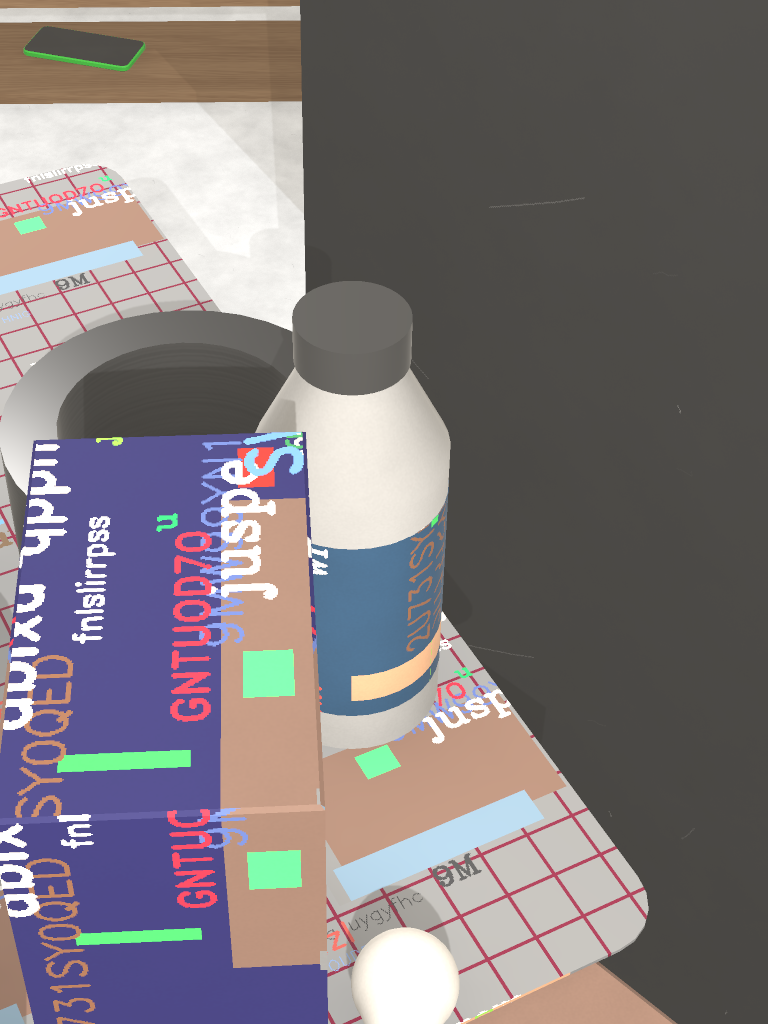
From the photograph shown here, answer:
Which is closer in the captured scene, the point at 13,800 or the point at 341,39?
the point at 13,800

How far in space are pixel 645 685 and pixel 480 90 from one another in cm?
34.3

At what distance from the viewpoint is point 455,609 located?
1077mm

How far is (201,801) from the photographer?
0.995 ft

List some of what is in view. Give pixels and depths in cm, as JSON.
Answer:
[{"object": "bottle", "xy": [369, 509], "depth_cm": 44.8}]

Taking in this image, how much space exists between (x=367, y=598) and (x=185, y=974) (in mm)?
154

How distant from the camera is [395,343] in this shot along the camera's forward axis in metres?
0.43

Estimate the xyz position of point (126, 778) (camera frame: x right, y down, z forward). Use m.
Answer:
(-0.045, 0.046, 0.307)

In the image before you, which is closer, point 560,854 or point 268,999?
point 268,999

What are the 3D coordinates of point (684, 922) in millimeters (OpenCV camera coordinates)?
(182, 249, 1070)

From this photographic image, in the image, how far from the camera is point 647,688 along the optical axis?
97.8 cm

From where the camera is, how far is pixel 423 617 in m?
0.49

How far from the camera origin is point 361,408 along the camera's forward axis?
0.44 m

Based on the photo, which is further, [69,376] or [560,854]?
[69,376]

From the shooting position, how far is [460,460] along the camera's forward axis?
3.266 ft

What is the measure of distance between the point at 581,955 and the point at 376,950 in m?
0.06

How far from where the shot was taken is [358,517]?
450 millimetres

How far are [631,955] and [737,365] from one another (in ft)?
1.58
